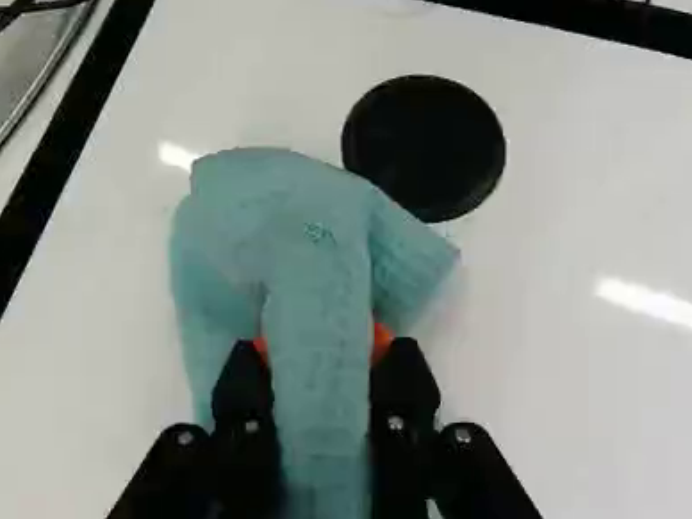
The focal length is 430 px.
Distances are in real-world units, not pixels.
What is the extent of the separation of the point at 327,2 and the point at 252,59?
60 mm

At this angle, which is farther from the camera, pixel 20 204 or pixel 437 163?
pixel 20 204

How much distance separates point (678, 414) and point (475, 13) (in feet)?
0.78

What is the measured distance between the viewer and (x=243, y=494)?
0.346ft

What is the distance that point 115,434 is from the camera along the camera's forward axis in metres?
0.20

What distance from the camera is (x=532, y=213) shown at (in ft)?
0.75

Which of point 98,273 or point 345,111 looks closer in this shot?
point 98,273

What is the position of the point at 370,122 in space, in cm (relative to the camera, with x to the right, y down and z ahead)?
(1.3, -7.7, 23.9)

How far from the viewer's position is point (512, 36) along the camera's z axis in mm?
253

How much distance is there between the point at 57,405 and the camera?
7.86 inches

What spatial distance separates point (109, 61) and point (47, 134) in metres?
0.07

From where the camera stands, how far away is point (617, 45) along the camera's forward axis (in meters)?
0.25

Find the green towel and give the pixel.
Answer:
[318,273]

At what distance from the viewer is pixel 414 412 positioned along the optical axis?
0.13m

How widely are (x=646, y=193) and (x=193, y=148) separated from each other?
0.25 meters

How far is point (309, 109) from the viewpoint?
0.24 meters

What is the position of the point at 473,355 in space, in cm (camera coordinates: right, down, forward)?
(6.1, 4.7, 21.1)

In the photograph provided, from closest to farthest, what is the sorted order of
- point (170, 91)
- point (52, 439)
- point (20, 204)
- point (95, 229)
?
point (52, 439)
point (95, 229)
point (170, 91)
point (20, 204)
